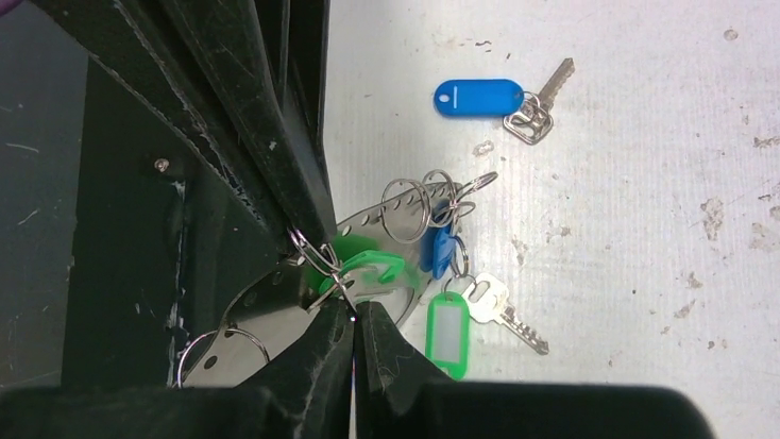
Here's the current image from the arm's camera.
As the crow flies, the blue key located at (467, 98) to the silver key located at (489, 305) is twelve centimetres.
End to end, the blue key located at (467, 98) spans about five centimetres.
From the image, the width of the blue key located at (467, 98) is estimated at two centimetres.
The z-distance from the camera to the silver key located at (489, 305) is twenty-five centimetres.
